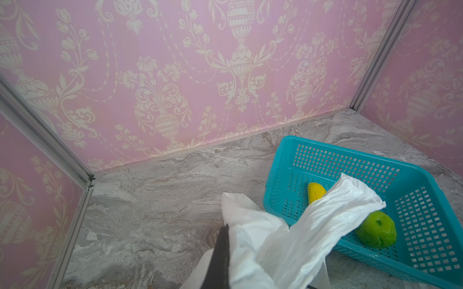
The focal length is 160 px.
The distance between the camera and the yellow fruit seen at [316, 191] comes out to 45.5 cm.
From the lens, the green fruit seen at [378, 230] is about 35.8 cm away.
